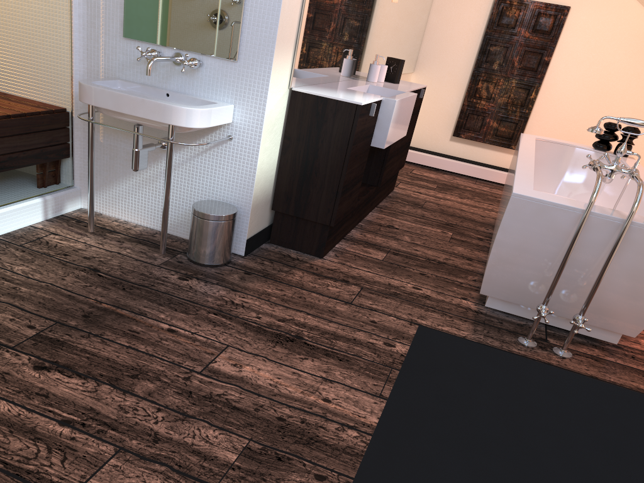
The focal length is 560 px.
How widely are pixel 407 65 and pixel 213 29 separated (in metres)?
3.06

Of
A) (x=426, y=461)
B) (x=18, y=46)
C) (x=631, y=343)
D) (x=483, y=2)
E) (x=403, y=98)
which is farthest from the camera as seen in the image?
(x=483, y=2)

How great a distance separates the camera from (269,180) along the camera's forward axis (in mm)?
2896

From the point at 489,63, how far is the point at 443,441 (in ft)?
17.4

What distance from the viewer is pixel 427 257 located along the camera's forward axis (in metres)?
3.34

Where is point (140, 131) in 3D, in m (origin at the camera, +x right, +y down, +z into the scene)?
(-0.82, -0.60, 2.52)

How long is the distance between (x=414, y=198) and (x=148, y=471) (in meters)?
3.40

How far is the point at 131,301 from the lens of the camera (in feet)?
7.57

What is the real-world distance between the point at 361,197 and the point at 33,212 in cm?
187

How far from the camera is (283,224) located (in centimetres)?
306

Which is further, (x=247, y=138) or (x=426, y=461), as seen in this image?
(x=247, y=138)

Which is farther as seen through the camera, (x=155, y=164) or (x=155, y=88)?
(x=155, y=164)

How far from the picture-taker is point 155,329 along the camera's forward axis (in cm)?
215

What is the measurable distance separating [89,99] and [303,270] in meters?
1.27

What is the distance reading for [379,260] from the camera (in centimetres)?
318

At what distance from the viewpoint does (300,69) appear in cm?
278

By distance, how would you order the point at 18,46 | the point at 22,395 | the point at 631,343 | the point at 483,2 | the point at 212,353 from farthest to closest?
the point at 483,2, the point at 631,343, the point at 18,46, the point at 212,353, the point at 22,395

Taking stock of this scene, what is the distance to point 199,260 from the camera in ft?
8.88

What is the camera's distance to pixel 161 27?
8.47 feet

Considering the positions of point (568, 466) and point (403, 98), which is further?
point (403, 98)

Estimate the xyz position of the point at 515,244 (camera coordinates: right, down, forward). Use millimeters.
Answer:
(860, -87, 2479)

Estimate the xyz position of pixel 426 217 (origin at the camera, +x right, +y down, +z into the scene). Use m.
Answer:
(0.76, -0.34, 4.08)

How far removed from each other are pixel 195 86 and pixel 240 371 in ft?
4.67
